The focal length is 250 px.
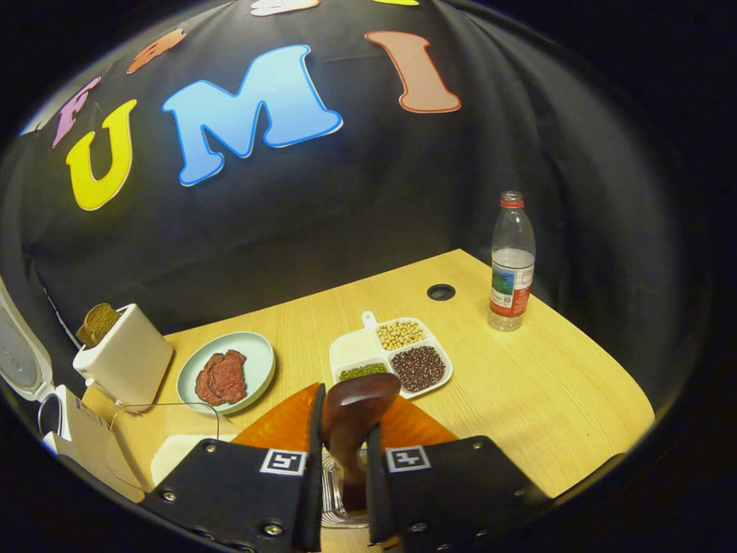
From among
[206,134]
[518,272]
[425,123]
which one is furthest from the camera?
[425,123]

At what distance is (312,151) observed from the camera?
0.36m

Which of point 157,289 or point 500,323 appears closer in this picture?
point 500,323

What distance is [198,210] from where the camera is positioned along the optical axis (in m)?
0.36

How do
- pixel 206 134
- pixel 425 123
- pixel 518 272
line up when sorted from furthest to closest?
pixel 425 123 → pixel 206 134 → pixel 518 272

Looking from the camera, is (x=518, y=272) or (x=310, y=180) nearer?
(x=518, y=272)

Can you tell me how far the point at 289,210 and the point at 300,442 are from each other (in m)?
0.40

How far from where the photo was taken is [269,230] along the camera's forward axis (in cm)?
40.8

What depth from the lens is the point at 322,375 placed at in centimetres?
31.4

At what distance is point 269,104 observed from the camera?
29.6cm

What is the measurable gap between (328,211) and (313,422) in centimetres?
38.7

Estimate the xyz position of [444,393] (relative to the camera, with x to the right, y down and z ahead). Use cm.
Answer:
(9.6, 15.7, 25.5)

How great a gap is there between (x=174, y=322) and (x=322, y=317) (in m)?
0.38

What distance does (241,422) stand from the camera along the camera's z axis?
250mm

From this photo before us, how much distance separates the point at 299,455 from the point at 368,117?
48.5 centimetres

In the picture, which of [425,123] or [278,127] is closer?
[278,127]

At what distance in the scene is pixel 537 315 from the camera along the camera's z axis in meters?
0.32

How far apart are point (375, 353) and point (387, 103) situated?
0.47 m

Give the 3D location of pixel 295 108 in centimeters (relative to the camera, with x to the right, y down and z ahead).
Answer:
(-11.1, -32.6, 31.2)

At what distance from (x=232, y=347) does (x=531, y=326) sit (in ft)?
1.66

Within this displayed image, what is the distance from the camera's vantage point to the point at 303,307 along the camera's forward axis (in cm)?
46.3

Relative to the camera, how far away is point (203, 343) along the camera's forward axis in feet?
1.36

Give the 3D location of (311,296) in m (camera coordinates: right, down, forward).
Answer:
(-0.116, 0.047, 0.490)
